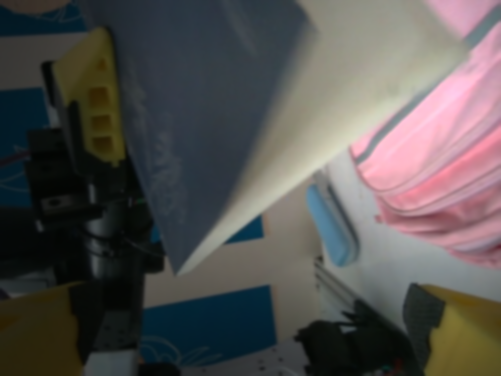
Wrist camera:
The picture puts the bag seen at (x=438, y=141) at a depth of 24.2 cm.
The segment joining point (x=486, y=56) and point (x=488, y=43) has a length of 0.7 cm.
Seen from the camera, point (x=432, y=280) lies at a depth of 37.8 cm.
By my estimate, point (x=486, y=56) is 20.2 cm from the camera.
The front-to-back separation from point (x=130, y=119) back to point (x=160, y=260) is 13.1 cm.
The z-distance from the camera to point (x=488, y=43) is 19.9 cm.
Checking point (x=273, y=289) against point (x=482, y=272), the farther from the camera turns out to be point (x=273, y=289).
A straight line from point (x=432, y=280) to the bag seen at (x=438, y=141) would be 21.8 cm long.
